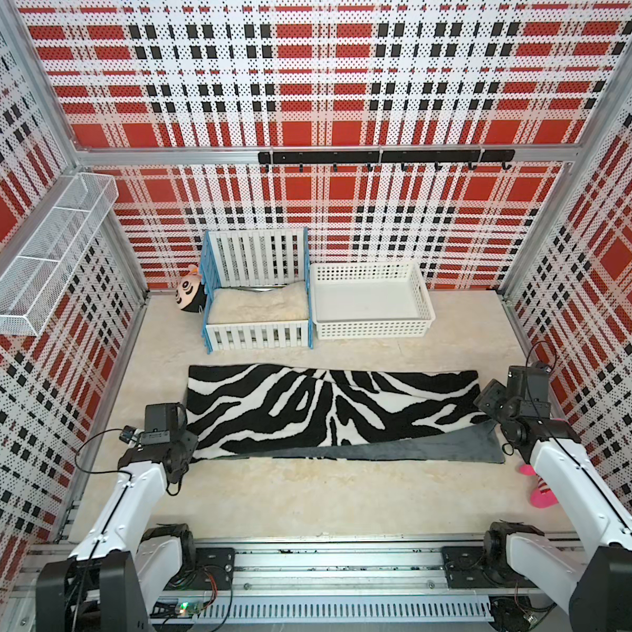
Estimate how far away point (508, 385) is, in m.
0.687
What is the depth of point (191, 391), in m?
0.995
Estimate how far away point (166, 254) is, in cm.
119.7
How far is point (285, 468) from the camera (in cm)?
88.0
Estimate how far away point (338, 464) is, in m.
0.886
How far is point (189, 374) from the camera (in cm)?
100.6
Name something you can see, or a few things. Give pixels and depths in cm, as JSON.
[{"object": "panda plush toy", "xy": [190, 294], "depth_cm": 111.5}]
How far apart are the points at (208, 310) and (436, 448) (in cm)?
69.0
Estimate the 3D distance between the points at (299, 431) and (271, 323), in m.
0.303
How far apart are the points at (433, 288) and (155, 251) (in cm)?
89.6
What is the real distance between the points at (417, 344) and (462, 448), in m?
0.310
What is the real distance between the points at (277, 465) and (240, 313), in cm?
42.5
